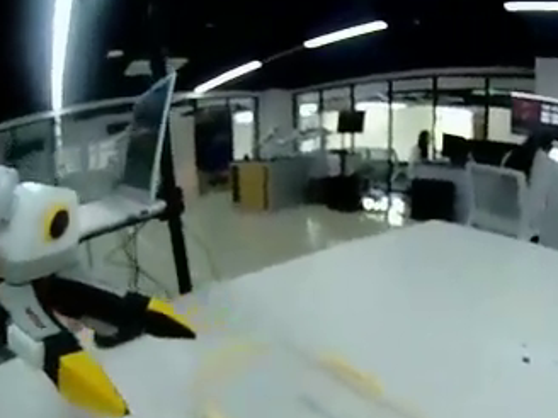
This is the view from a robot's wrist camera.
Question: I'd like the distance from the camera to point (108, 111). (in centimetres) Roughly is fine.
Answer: Depth: 509 cm.

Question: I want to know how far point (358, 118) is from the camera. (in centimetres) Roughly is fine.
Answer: Roughly 480 cm.

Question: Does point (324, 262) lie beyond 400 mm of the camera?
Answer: Yes.

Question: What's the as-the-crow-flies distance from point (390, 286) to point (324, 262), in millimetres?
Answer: 175 mm or so.

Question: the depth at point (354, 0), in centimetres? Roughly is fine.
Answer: It's about 389 cm away.

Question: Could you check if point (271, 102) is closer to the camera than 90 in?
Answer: No.

